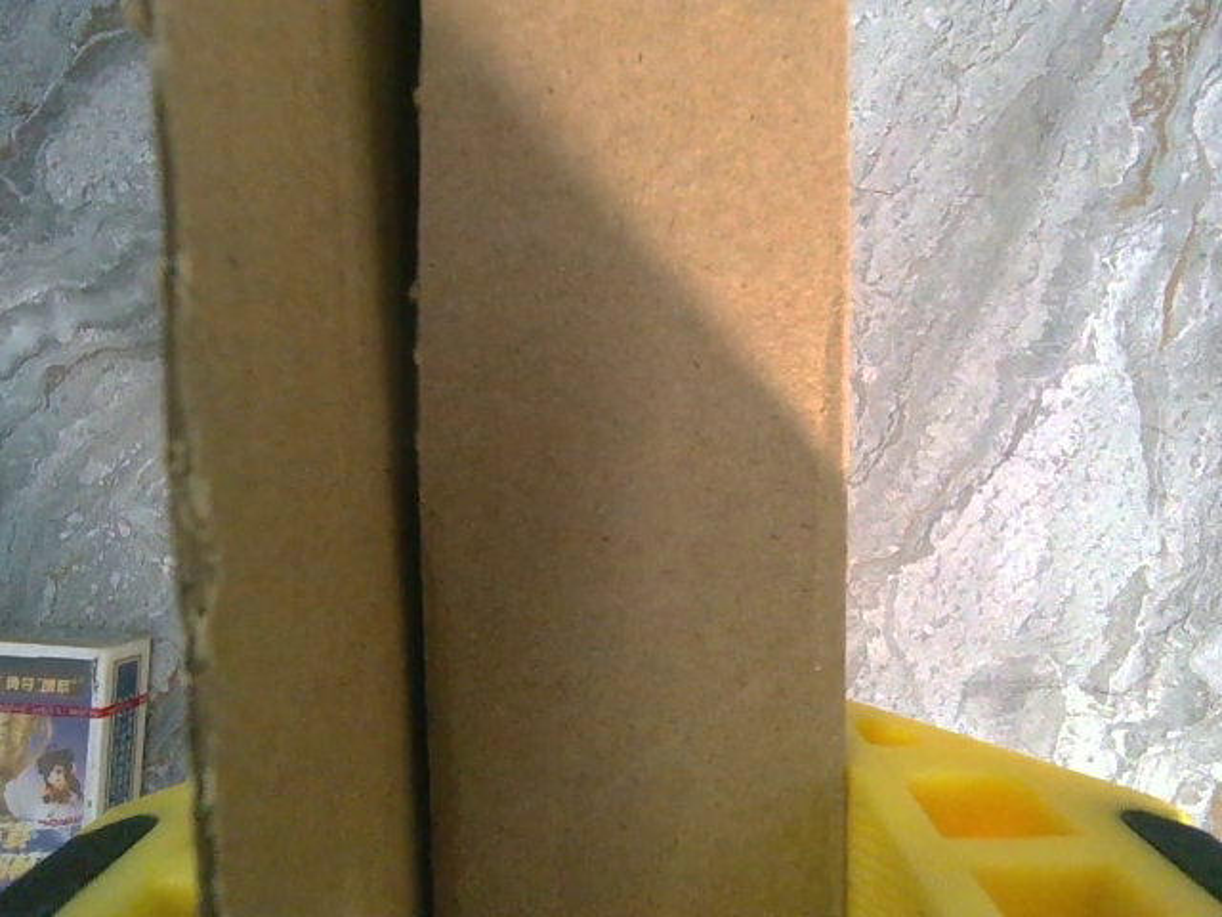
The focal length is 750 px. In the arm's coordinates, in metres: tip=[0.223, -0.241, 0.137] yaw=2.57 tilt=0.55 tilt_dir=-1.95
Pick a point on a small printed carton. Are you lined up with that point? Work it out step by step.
Small printed carton: at (67, 717)
Where the gripper would land: (630, 741)
Offset right in the picture ≈ -0.174 m
Offset up in the picture ≈ -0.026 m, ignoring height (the point only appears above the landing spot because of the viewpoint)
Picture right, in the arm's axes = (cos(yaw), sin(yaw)) = (cos(2.57), sin(2.57)) = (-0.841, 0.541)
Picture up, in the arm's axes = (-sin(yaw), cos(yaw)) = (-0.541, -0.841)
Move = offset right · picture right + offset up · picture up = -0.174 · (-0.841, 0.541) + (-0.026) · (-0.541, -0.841) = (0.160, -0.072) m
New position = tip + move = (0.223, -0.241) + (0.160, -0.072) = (0.383, -0.313) m
Distance to move = √(0.160² + (-0.072)²) = 0.175 m
Lined up (within 0.02 m)? 0.175 ≥ 0.02, so no
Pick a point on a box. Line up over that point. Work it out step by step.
Box: at (631, 480)
Where the gripper would land: (630, 741)
Offset right in the picture ≈ 0.004 m
Offset up in the picture ≈ 0.031 m
Picture right, in the arm's axes = (cos(yaw), sin(yaw)) = (cos(2.57), sin(2.57)) = (-0.841, 0.541)
Picture up, in the arm's axes = (-sin(yaw), cos(yaw)) = (-0.541, -0.841)
Move = offset right · picture right + offset up · picture up = 0.004 · (-0.841, 0.541) + 0.031 · (-0.541, -0.841) = (-0.020, -0.024) m
New position = tip + move = (0.223, -0.241) + (-0.020, -0.024) = (0.203, -0.265) m
Distance to move = √((-0.020)² + (-0.024)²) = 0.031 m
Lined up already (within 0.02 m)? 0.031 ≥ 0.02, so no
